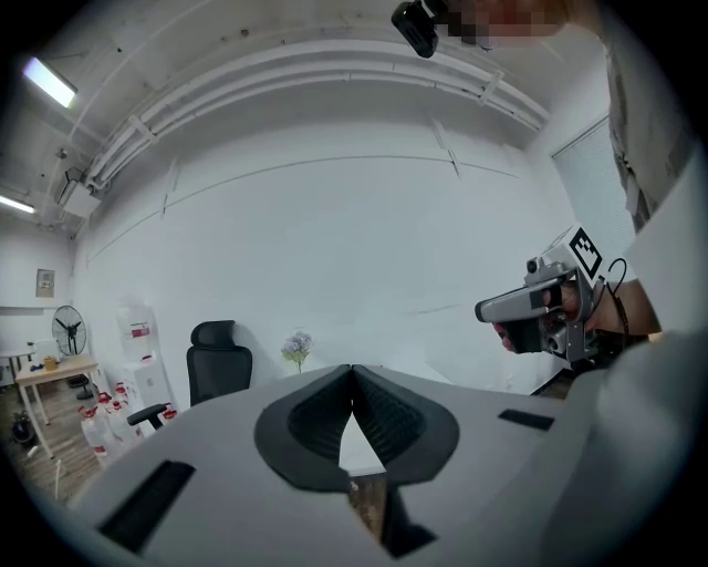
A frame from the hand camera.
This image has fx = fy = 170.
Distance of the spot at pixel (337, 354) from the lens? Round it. 35 in
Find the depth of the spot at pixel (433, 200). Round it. 39 in
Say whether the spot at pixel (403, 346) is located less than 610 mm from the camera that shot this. no
